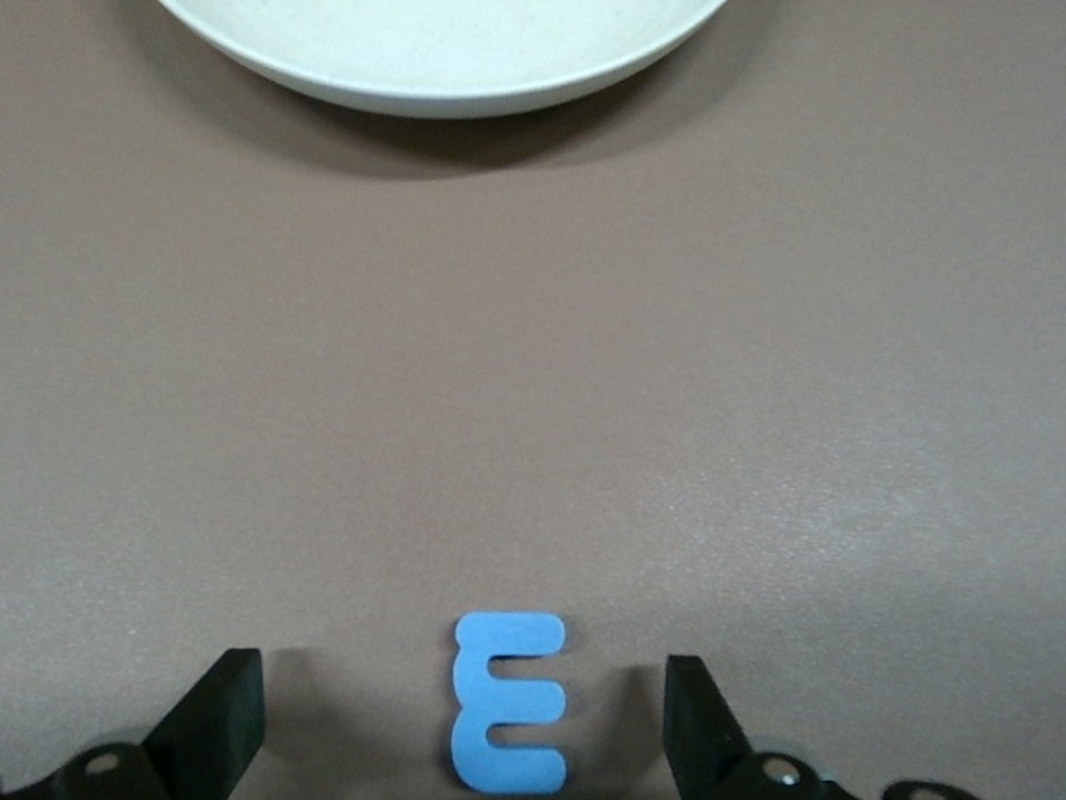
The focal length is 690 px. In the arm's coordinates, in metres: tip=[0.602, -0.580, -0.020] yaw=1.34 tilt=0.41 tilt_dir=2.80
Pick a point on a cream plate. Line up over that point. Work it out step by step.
Cream plate: at (390, 57)
Going straight down, the gripper lands at: (464, 688)
Error right in the image ≈ -0.022 m
Error up in the image ≈ 0.176 m
Image right, in the arm's axes = (cos(yaw), sin(yaw)) = (cos(1.34), sin(1.34)) = (0.229, 0.973)
Image up, in the arm's axes = (-sin(yaw), cos(yaw)) = (-0.973, 0.229)
Move = error right × image right + error up × image up = -0.022 × (0.229, 0.973) + 0.176 × (-0.973, 0.229) = (-0.176, 0.019) m
New position = tip + move = (0.602, -0.580) + (-0.176, 0.019) = (0.426, -0.561) m
Length of the move = √((-0.176)² + 0.019²) = 0.177 m
Lined up to begin with (within 0.02 m)? 0.177 ≥ 0.02, so no
